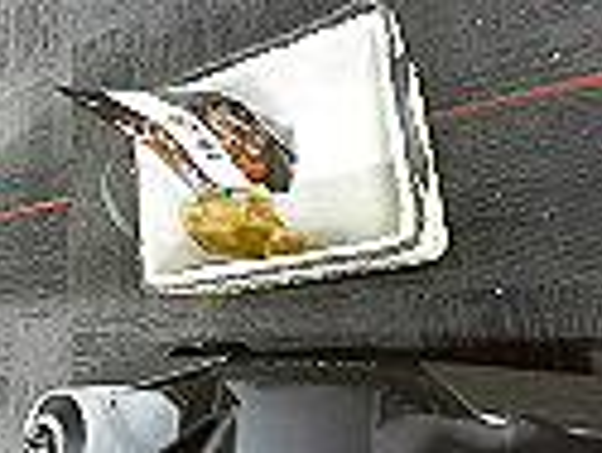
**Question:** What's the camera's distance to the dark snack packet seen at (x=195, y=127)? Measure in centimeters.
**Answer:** About 53.2 cm.

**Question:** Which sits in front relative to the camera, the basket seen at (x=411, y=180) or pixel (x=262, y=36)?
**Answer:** The basket seen at (x=411, y=180) is in front.

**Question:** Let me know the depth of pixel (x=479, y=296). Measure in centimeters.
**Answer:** Approximately 53.3 cm.

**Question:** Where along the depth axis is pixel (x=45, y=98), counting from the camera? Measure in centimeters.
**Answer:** Depth: 99.9 cm.

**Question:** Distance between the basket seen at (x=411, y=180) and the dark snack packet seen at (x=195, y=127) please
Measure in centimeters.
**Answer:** About 27.9 cm.

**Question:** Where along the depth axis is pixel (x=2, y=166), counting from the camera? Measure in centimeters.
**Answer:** I'd say 104.2 cm.

